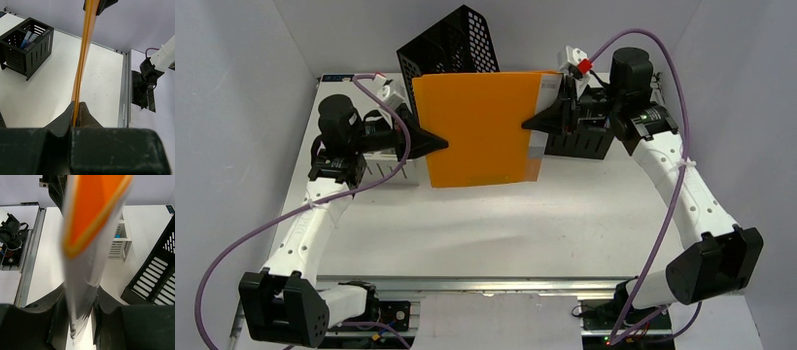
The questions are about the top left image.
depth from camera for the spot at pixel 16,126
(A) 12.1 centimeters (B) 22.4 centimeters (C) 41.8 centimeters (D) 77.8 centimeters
(C)
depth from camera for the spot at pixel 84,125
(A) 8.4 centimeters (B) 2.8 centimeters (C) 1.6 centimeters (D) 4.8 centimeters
(A)
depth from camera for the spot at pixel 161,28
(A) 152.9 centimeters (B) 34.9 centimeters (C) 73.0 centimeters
(C)
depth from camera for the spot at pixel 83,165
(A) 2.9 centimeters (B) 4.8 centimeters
(A)
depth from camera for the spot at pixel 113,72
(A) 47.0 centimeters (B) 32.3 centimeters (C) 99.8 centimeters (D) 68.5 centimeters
(D)
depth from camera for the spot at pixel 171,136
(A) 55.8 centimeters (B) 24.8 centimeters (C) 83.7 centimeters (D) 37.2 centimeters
(A)
